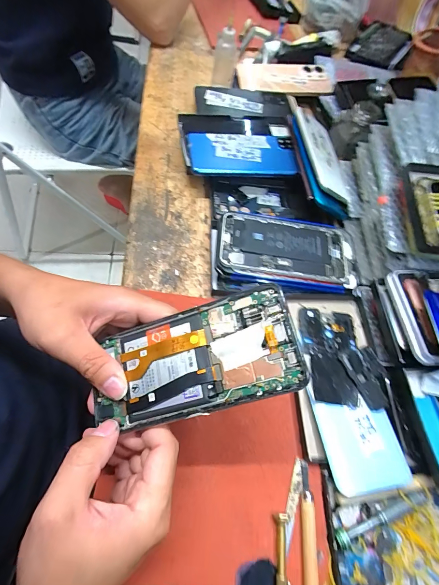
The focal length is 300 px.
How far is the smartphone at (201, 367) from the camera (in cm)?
22.1
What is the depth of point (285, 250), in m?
0.373
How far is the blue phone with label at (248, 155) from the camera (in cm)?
43.3
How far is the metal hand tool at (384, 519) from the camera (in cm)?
27.2
